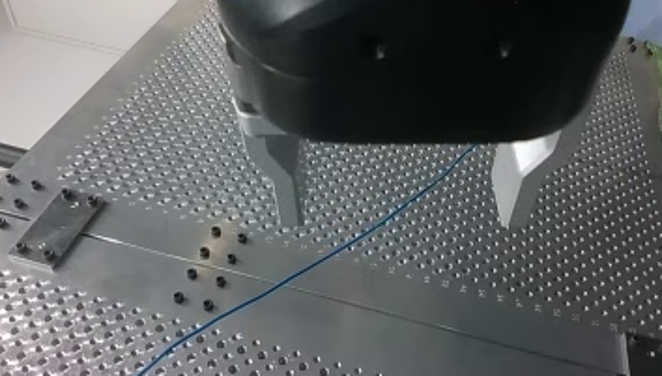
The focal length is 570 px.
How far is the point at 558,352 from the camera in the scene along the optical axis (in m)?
0.56

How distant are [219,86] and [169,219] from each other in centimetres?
25.5

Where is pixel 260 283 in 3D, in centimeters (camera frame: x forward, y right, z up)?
(58.8, -7.2, -9.8)

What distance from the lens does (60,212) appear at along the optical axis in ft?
2.06

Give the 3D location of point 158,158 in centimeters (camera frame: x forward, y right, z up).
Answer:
(70.6, -21.0, 3.6)

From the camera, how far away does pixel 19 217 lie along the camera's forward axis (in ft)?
2.05

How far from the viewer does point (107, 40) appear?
1988mm

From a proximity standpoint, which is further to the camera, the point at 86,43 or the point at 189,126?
the point at 86,43

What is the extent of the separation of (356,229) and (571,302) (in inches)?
9.73

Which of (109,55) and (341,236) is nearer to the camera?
(341,236)

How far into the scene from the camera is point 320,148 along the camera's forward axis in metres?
0.74

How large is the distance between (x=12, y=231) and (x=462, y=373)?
482 mm

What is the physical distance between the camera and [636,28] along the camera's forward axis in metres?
1.06

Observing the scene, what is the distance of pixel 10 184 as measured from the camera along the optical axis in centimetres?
65.4

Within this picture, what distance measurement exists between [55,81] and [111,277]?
153.0 centimetres

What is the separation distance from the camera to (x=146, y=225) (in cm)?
63.0

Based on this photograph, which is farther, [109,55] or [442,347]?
[109,55]

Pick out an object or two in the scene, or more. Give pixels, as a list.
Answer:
- cable (348, 245)
